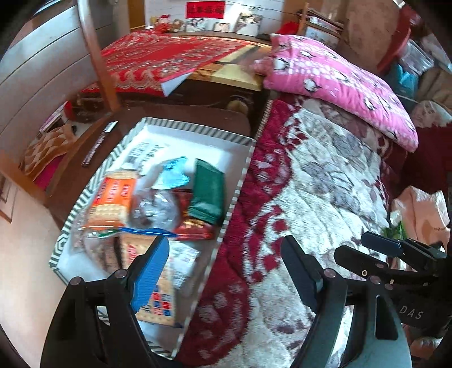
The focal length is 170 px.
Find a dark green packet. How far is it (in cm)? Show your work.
Pixel: (207, 192)
Endpoints: (192, 189), (224, 195)
Size in the image = √((224 − 192)² + (195 − 189)²) = 33 px
Physical size ≈ 4.4 cm
Distance from the camera = focal length × physical size ÷ size in the image = 170 × 4.4 ÷ 33 = 22.7 cm
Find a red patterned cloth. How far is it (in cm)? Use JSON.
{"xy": [169, 57], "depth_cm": 59.3}
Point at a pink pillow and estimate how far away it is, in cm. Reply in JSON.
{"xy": [339, 76], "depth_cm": 33.2}
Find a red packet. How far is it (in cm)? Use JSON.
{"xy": [195, 228], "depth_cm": 20.2}
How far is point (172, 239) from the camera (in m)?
0.197
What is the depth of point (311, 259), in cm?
8.0
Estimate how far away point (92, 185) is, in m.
0.221
